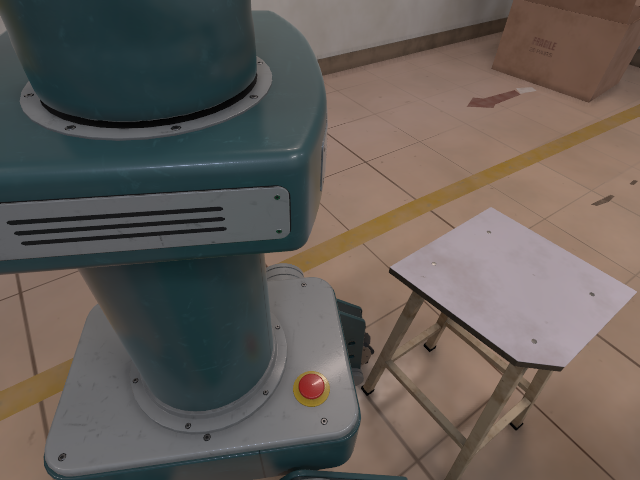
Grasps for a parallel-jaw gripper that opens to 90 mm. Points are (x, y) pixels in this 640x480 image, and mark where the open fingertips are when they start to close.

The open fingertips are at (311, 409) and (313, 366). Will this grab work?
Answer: Yes

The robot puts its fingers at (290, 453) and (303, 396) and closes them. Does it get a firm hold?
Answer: No

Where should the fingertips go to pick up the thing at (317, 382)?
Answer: [[290, 383], [331, 390]]

